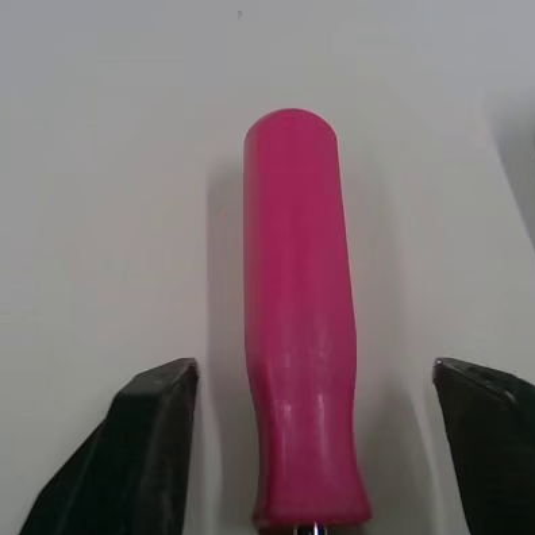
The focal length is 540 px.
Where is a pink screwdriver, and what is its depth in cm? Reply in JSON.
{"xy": [296, 311], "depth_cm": 9.4}
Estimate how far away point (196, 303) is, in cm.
11.2
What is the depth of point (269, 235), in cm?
10.0
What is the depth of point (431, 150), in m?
0.142
